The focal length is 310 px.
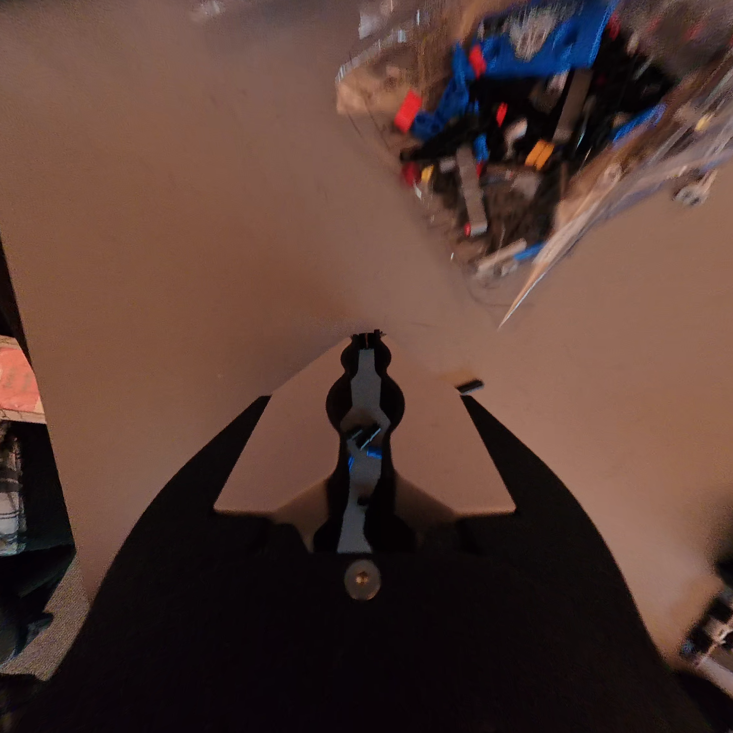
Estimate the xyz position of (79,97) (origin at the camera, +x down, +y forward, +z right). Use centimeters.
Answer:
(-15.6, 17.8, -16.7)

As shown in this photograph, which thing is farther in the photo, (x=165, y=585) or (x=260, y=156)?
(x=260, y=156)

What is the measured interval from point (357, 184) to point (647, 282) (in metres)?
0.157

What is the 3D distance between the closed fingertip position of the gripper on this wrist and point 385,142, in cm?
10.6

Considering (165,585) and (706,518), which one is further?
(706,518)

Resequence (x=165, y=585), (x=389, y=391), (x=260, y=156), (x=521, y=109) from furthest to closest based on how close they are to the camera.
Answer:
(x=260, y=156) > (x=521, y=109) > (x=389, y=391) > (x=165, y=585)

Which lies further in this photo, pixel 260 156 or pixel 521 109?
pixel 260 156

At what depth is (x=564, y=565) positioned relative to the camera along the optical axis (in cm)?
5.5

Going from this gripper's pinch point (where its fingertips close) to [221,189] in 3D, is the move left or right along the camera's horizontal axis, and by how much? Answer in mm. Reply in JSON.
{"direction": "left", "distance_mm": 82}

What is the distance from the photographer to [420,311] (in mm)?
163

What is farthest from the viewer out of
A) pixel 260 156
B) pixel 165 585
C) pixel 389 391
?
pixel 260 156

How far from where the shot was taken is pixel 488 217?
15.2 centimetres

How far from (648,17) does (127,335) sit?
29.1 cm

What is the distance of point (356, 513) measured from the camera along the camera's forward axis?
0.540ft

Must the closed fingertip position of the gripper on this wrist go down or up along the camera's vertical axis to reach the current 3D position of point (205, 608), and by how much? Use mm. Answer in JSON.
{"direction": "down", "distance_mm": 51}

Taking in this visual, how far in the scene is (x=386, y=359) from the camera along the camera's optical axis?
0.116 m

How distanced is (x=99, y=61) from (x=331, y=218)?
166mm

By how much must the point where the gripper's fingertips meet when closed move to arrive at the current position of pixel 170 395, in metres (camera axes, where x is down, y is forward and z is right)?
(0.031, 0.021, -0.111)

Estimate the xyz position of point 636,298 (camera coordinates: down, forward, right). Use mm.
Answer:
(-34, 154, 136)

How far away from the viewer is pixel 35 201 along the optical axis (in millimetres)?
180

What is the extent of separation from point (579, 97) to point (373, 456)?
0.638 ft

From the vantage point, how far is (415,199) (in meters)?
0.164

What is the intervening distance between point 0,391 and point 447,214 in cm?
38.5

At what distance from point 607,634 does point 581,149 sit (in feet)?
0.600

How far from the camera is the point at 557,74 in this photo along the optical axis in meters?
0.139

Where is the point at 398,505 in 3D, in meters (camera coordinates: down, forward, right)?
(0.033, 0.074, 0.008)

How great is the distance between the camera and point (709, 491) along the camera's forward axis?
15.0 centimetres
